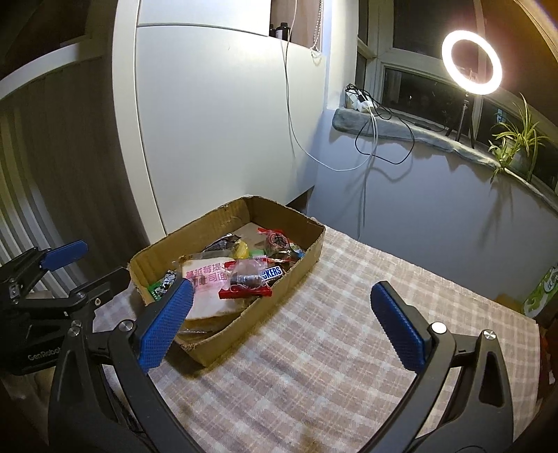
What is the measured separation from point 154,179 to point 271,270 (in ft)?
0.81

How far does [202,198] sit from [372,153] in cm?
56.2

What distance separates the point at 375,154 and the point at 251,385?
0.72 metres

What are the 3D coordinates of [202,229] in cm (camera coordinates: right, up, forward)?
(-12.8, -1.5, 33.9)

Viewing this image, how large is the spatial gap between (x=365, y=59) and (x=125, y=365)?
1.51 metres

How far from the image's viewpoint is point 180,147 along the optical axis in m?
0.34

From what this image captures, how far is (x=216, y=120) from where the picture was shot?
376 mm

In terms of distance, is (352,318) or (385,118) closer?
(352,318)

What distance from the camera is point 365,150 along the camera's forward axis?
67.3 cm

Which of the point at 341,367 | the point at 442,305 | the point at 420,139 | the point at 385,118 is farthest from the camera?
the point at 385,118

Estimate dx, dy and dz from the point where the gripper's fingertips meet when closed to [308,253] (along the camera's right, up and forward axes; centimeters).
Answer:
(3.5, -0.7, 14.8)

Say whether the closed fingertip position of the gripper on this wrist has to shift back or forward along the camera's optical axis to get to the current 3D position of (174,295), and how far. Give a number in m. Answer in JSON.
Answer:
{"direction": "back", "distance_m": 0.042}

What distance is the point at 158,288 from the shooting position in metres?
0.27

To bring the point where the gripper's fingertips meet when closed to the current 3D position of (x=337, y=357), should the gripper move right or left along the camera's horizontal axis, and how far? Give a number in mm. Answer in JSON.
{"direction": "right", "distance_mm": 68}

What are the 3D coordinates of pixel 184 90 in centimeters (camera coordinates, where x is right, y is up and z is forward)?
(-16.2, 22.1, 29.1)

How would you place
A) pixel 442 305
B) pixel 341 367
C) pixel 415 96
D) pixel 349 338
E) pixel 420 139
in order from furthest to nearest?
pixel 415 96
pixel 420 139
pixel 442 305
pixel 349 338
pixel 341 367

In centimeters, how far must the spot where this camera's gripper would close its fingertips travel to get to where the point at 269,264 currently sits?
17.4

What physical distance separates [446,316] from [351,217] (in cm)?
60.9

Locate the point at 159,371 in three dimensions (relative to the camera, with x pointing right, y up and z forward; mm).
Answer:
(-141, -178, 176)

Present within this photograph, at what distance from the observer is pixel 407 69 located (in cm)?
90.0

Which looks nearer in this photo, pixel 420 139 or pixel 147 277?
pixel 147 277

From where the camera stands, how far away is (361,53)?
855 millimetres

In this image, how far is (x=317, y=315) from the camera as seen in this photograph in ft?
0.87

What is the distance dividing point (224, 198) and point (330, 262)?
280 mm

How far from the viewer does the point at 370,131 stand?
626 millimetres

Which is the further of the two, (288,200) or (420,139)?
(288,200)

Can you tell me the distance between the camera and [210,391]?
0.17 meters
